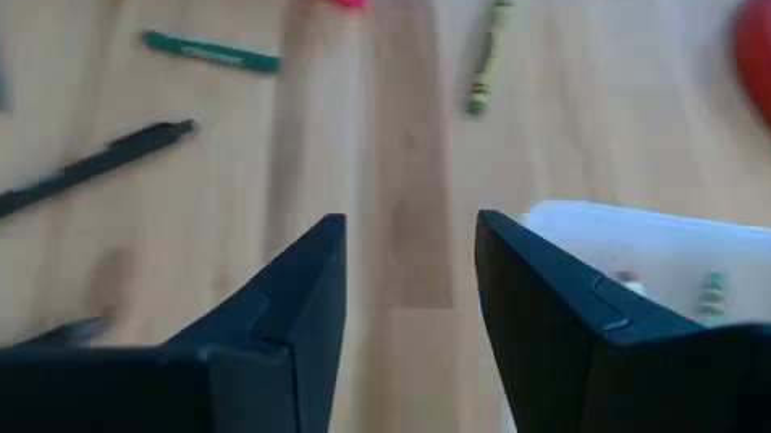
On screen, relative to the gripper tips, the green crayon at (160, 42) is higher.
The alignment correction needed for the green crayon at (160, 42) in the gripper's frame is 0.115 meters left and 0.010 meters up.
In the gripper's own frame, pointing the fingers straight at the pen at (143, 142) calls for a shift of 0.114 meters left and 0.031 meters down.
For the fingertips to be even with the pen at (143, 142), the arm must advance 0.140 meters.
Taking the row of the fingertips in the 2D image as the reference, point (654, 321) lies below it.
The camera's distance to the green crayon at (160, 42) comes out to 0.277 meters.
